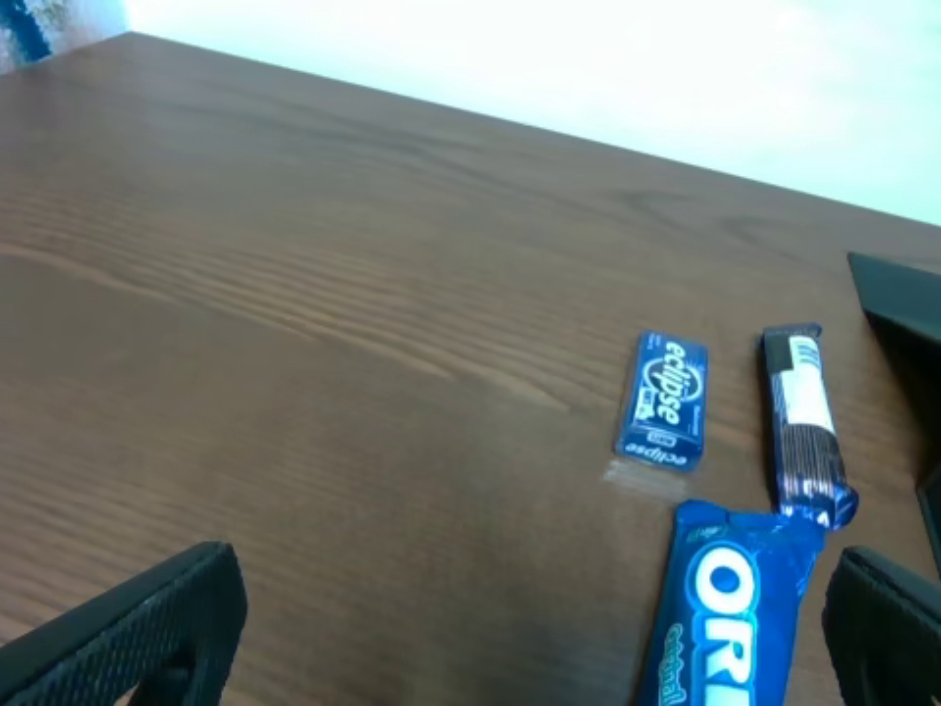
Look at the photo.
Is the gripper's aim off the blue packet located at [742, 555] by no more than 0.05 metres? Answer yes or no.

No

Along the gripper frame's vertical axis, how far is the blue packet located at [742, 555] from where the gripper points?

9.7 centimetres down.

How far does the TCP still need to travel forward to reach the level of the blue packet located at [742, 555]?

Roughly 10.7 centimetres.

